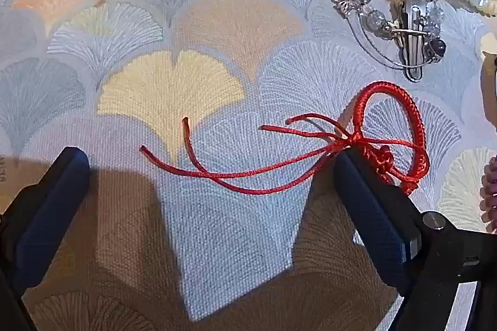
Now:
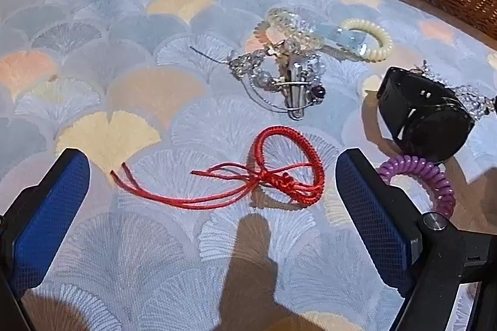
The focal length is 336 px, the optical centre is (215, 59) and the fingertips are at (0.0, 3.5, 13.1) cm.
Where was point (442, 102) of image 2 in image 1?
out of view
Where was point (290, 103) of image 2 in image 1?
[406, 58]
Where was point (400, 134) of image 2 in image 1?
out of view
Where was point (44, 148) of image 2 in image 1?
[81, 103]
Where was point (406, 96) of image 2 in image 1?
out of view
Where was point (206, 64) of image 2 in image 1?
out of view
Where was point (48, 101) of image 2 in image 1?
[92, 35]
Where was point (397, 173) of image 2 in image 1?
out of view
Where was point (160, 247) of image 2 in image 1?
[235, 255]
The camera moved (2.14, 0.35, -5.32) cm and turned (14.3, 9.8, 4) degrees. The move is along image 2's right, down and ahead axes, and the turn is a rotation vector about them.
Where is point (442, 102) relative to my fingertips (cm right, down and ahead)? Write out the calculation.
Match in image 1: out of view, so can't triangulate
Estimated depth ~ 16.4 cm
Right of the camera ~ 13.4 cm
Down from the camera ~ 2.5 cm
Offset = (right, down, depth) - fingertips = (13.4, 2.5, 16.4) - (0.0, 3.5, 13.1) = (13.4, -1.0, 3.3) cm
Between the fingers? no
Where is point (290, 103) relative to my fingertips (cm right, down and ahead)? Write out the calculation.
Match in image 1: (406, 58)
Lens distortion: too large to triangulate
Estimated depth ~ 20.9 cm
Right of the camera = (x - centre x) * depth / focal length = (290 - 215) * 20.9 / 336 = 4.7 cm
Down from the camera = (y - centre y) * depth / focal length = (103 - 59) * 20.9 / 336 = 2.7 cm
Offset = (right, down, depth) - fingertips = (4.7, 2.7, 20.9) - (0.0, 3.5, 13.1) = (4.7, -0.8, 7.8) cm
Between the fingers? no
